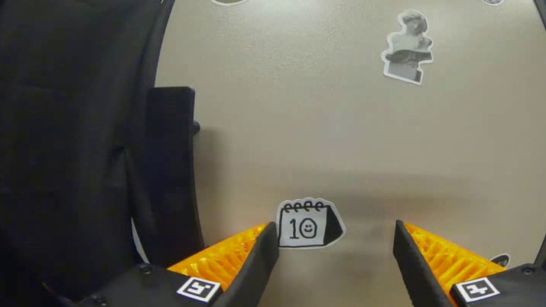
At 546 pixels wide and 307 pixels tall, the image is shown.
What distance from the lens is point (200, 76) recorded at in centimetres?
14.9

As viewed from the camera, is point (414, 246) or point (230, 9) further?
point (230, 9)

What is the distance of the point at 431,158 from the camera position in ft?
0.42

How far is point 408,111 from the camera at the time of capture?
0.13m

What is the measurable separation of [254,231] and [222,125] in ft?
0.24

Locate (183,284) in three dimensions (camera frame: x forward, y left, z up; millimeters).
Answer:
(77, 38, -56)

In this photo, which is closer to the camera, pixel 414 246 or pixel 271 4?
pixel 414 246

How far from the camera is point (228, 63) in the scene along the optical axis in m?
0.14

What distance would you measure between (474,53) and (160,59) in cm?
23.0

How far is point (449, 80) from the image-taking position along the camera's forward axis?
12.1cm

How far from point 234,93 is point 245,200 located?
2.95 inches

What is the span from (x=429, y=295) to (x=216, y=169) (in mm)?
137

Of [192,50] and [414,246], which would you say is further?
[192,50]

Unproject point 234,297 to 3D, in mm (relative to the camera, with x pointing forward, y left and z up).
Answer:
(78, 19, -61)

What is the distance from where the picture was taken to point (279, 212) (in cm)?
14.9

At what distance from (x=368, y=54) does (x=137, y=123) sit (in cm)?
17.2

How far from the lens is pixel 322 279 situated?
150mm

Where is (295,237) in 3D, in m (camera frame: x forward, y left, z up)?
(0.150, -0.012, -0.062)

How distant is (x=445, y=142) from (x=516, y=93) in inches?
3.28

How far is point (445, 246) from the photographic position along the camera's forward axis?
0.298 ft

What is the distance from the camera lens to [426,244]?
9.9 centimetres
